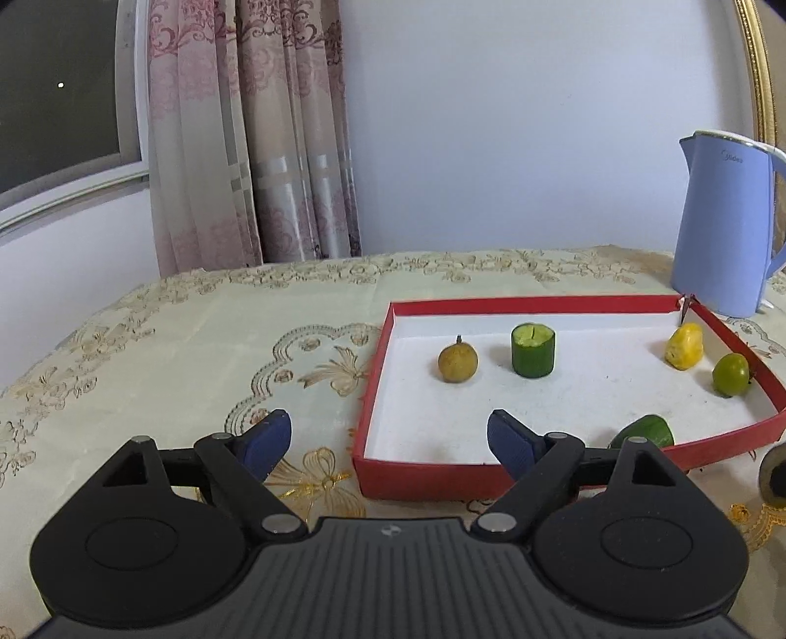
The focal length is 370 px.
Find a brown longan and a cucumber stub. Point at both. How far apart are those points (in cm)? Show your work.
Brown longan: pixel (457, 362), depth ≈ 26.4 cm
Cucumber stub: pixel (532, 349), depth ≈ 25.2 cm
Offset across the image ≈ 5.5 cm
Depth offset = 26.4 - 25.2 = 1.2 cm
Straight-line distance = sqrt(offset across the image^2 + depth offset^2) = sqrt(5.5^2 + 1.2^2) = 5.6 cm
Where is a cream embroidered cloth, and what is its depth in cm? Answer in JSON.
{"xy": [171, 344], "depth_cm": 37.2}
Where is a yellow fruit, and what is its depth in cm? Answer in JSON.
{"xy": [684, 345], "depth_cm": 23.9}
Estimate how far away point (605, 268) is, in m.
0.475
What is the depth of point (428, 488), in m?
0.176
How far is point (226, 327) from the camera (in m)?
0.395
